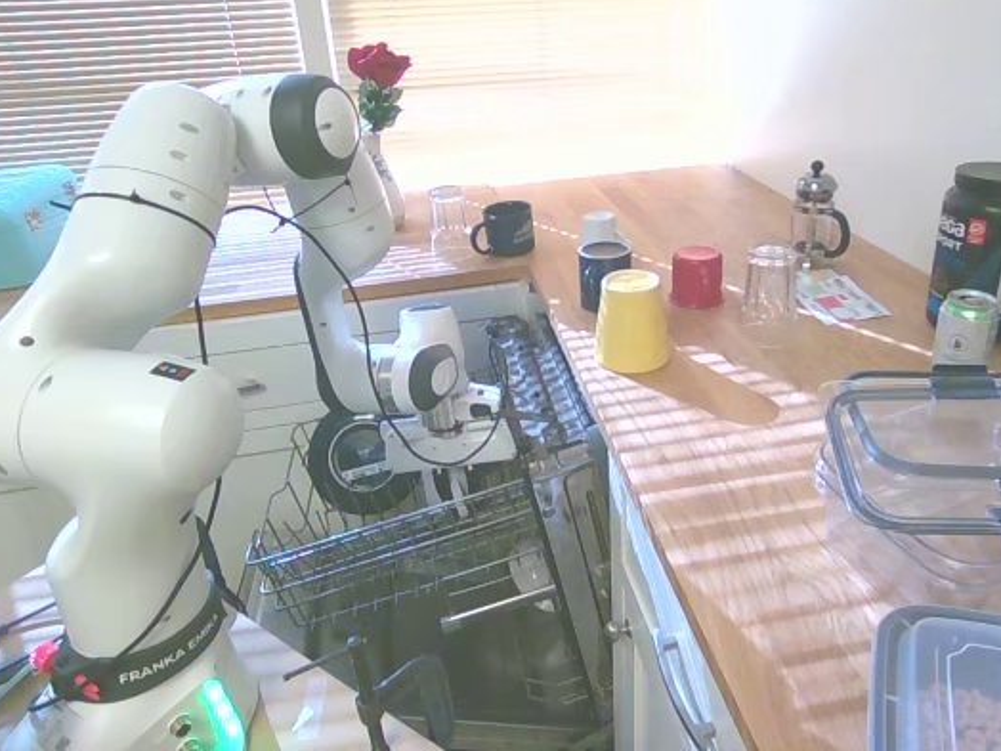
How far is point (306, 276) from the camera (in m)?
0.904
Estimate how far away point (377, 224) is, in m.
0.844
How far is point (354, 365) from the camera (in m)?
0.984
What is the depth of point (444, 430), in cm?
109.6
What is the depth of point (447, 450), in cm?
111.9
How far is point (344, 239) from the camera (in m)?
0.842
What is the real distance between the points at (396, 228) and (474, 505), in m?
0.499
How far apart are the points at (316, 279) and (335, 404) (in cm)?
18.4
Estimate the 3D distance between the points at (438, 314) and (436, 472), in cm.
26.1
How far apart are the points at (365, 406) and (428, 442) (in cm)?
16.8
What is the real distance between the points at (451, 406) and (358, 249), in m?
0.320
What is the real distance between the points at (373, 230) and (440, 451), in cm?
41.7
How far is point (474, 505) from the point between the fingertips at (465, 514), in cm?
3.1
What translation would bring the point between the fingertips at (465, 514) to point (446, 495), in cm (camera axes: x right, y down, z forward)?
-2.7, -3.6, -2.1
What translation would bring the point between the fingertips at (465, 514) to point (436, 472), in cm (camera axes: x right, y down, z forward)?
-4.0, -7.4, -3.2
